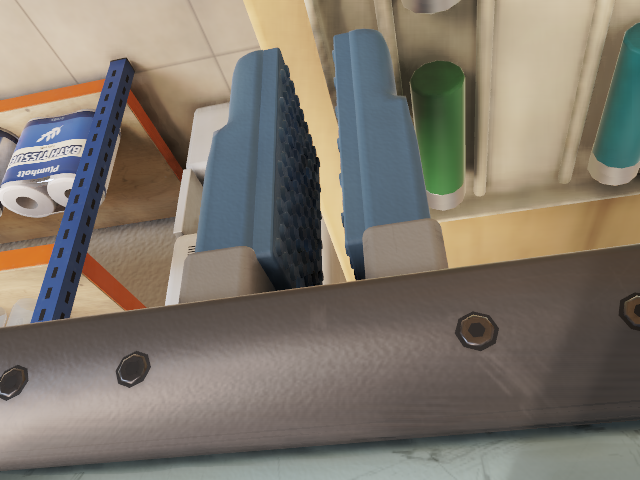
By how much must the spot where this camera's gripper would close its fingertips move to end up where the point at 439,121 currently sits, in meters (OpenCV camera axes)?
(0.030, 0.000, 0.015)

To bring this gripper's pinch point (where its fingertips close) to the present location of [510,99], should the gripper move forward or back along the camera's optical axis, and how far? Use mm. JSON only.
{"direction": "forward", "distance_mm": 30}

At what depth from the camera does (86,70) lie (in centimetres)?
121.1

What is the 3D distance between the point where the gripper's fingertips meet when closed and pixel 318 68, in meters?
0.03

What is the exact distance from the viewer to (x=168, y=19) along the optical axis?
111.1 centimetres

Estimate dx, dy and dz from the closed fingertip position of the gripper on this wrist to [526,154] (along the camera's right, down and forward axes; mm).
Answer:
(66, 3, 49)

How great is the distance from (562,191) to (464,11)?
0.08 meters

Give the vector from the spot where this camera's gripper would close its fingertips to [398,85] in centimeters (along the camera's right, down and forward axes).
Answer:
(2.0, -1.1, 2.0)

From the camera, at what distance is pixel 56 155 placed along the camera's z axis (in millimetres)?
1101

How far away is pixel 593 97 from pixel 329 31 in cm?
8.1

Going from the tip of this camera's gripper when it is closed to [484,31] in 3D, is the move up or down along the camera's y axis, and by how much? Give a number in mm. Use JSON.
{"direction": "up", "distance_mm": 20}

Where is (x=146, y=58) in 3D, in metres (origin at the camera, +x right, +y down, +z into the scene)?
(-0.380, -0.398, 1.188)

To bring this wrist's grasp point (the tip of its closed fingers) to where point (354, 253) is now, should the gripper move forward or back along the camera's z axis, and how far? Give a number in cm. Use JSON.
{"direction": "back", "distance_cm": 4.3}

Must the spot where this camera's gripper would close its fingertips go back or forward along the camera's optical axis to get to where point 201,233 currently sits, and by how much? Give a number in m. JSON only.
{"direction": "back", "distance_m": 0.039}

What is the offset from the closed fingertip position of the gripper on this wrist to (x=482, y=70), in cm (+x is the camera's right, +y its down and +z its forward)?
(4.2, -1.4, 1.6)

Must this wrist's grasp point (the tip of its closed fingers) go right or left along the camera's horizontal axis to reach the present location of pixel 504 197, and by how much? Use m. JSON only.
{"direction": "right", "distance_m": 0.063}

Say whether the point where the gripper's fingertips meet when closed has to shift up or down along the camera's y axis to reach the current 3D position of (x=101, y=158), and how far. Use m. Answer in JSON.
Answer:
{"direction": "up", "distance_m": 0.123}

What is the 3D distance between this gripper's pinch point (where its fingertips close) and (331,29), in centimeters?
2.3

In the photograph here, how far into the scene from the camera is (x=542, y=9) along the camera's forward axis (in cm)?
13.4

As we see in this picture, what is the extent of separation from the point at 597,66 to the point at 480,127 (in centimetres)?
3.4
